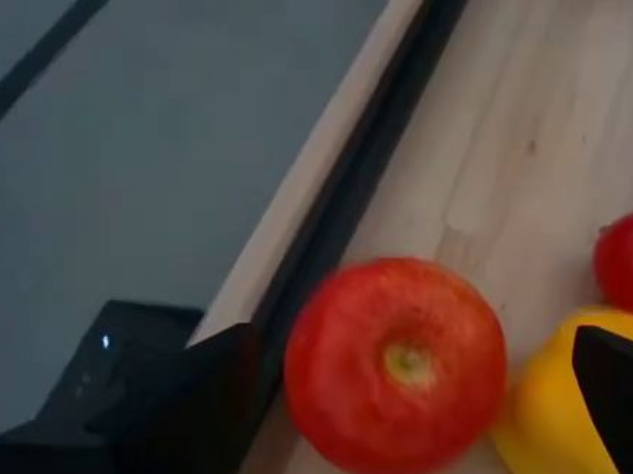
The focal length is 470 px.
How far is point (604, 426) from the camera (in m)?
0.10
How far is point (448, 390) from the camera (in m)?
0.13
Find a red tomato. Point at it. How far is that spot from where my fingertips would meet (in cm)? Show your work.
Where the fingertips would meet: at (426, 348), depth ≈ 11.0 cm
Red tomato: at (397, 342), depth ≈ 13.2 cm
Ahead = object depth - fingertip depth = 13.2 - 11.0 = 2.2 cm
Right of the fingertips ≈ -0.6 cm
Down from the fingertips ≈ 0.2 cm
Straight-line distance = sqrt(ahead^2 + right^2 + down^2) = sqrt(2.2^2 + (-0.6)^2 + 0.2^2) = 2.3 cm
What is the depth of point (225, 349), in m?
0.09
